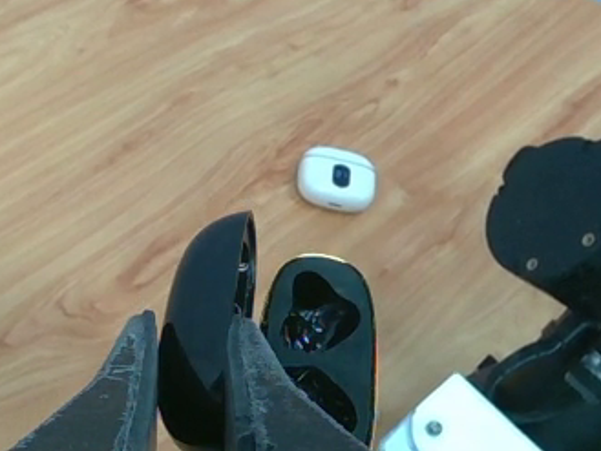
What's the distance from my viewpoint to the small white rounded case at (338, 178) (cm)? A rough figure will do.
55 centimeters

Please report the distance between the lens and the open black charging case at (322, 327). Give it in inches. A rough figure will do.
6 inches

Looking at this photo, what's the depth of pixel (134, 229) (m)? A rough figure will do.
0.50 meters

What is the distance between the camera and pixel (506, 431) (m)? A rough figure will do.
0.29 meters

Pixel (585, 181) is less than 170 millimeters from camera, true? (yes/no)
No

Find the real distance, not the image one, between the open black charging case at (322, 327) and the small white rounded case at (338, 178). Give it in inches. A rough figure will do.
15 inches

